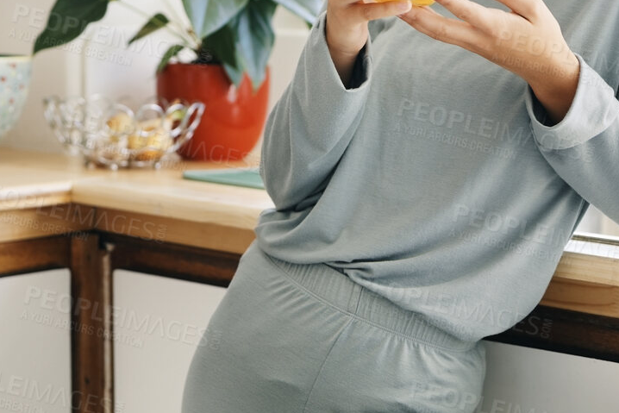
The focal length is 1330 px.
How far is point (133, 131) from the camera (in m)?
2.324
